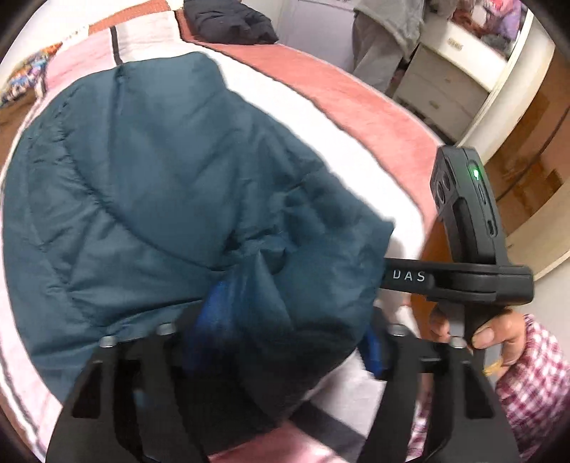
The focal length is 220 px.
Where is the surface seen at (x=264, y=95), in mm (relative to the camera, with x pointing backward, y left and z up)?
(-356, 35, 260)

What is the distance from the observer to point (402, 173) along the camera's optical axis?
0.32 meters

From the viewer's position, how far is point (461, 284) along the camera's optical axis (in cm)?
6.9

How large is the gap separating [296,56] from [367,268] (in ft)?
2.72

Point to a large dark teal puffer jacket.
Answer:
(153,171)

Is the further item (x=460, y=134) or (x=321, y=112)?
(x=460, y=134)

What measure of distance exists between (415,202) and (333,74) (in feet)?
1.68

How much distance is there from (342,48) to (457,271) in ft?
5.43

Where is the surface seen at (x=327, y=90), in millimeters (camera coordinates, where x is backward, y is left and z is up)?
(-441, -106, 342)

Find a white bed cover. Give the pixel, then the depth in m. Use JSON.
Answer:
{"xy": [270, 93], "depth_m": 0.365}

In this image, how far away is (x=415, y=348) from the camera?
6.5cm

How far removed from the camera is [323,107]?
0.38 metres

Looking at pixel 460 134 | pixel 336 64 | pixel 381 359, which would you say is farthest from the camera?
pixel 336 64

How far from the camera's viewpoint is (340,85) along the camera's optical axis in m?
0.49

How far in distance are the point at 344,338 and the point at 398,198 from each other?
27.3 cm

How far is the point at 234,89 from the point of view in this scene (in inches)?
13.76

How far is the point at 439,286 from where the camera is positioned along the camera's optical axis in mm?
77

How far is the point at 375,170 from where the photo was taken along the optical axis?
1.024ft

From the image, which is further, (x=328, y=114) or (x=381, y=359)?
(x=328, y=114)

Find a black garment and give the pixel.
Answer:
(232, 21)
